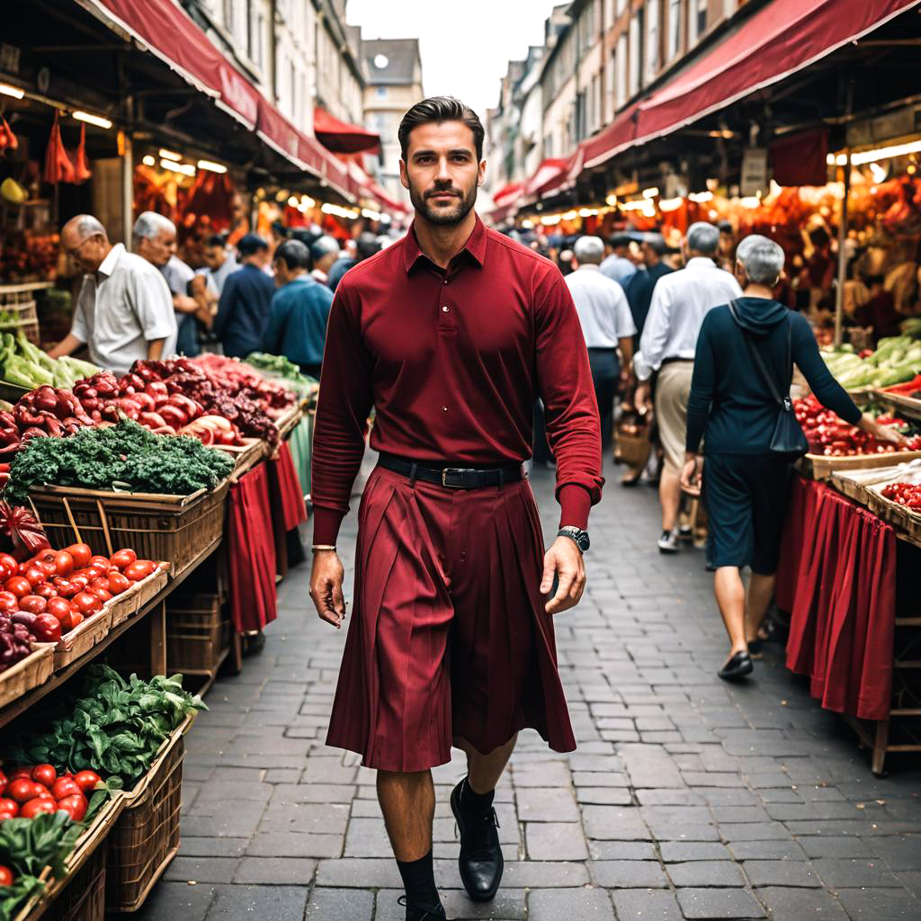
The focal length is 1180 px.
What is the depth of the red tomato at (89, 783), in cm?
342.6
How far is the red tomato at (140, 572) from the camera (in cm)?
439.5
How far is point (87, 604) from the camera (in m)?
3.818
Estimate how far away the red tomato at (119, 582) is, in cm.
414.8
